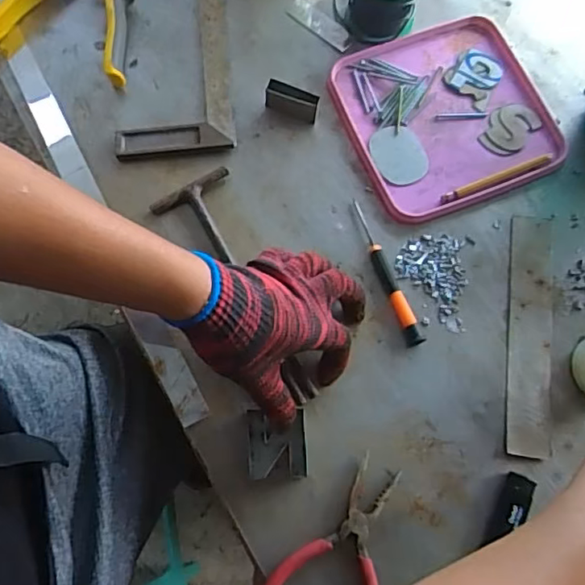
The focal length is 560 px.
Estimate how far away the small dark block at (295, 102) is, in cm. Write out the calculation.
Edge pixels: (265, 91), (317, 111)
Real size parallel to the image plane ≈ 5.3 cm
Apparent size = √((317 - 265)² + (111 - 91)²) = 56 px
Distance from the camera = focal length · real size / apparent size = 560 · 5.3 / 56 = 53.0 cm
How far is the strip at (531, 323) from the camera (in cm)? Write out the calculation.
Edge pixels: (530, 216), (527, 459)
Real size parallel to the image plane ≈ 21.4 cm
Apparent size = √((530 - 527)² + (459 - 216)²) = 243 px
Distance from the camera = focal length · real size / apparent size = 560 · 21.4 / 243 = 49.3 cm
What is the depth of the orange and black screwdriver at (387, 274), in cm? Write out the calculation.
Edge pixels: (353, 200), (417, 345)
Real size parallel to the image plane ≈ 14.2 cm
Apparent size = √((417 - 353)² + (345 - 200)²) = 158 px
Distance from the camera = focal length · real size / apparent size = 560 · 14.2 / 158 = 50.3 cm
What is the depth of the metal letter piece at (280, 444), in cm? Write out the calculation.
Edge pixels: (257, 409), (257, 481)
Real size parallel to the image plane ≈ 5.9 cm
Apparent size = 481 - 409 = 72 px
Distance from the camera = focal length · real size / apparent size = 560 · 5.9 / 72 = 45.9 cm
